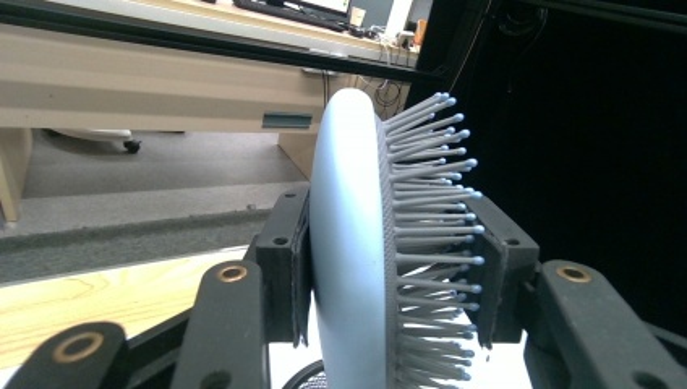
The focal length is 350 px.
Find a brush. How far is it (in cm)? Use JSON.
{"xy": [394, 229], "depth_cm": 8.4}
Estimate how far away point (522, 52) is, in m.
1.271
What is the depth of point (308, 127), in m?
1.518
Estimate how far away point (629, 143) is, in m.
1.012
